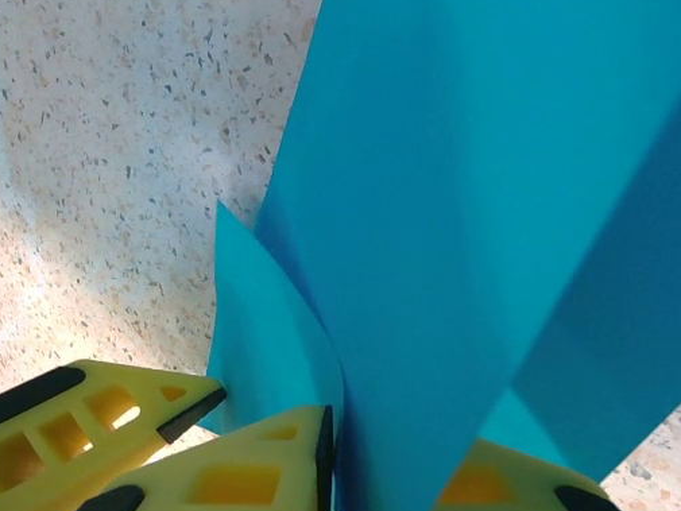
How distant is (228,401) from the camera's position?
15.4cm

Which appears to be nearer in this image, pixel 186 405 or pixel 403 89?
pixel 403 89

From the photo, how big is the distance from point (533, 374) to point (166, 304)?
0.122 meters

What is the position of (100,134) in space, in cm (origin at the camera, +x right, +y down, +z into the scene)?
(-7.7, -3.9, 16.6)

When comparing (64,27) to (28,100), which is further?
(28,100)

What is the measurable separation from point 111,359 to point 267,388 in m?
0.107

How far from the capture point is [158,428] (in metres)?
0.130

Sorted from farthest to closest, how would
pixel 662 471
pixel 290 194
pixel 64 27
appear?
1. pixel 64 27
2. pixel 290 194
3. pixel 662 471

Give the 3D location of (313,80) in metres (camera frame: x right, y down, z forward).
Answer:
(-0.006, -0.038, 0.112)

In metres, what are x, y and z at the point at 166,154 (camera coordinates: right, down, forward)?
(-0.050, -0.029, 0.151)

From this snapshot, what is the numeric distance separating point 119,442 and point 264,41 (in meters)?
0.099

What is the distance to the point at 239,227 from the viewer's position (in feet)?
0.440

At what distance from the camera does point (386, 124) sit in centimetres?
9.9

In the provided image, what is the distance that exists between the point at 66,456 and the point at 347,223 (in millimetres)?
86

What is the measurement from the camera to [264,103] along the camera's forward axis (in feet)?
0.408

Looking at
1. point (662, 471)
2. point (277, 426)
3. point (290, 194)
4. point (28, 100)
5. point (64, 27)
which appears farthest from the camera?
point (28, 100)

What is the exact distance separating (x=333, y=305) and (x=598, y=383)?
0.172 feet

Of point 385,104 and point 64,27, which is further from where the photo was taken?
point 64,27

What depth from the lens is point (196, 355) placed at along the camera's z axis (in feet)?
0.577

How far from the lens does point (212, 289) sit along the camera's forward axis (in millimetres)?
159

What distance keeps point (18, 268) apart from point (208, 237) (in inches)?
5.32

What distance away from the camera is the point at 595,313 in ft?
0.290

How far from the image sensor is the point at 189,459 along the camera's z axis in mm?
70
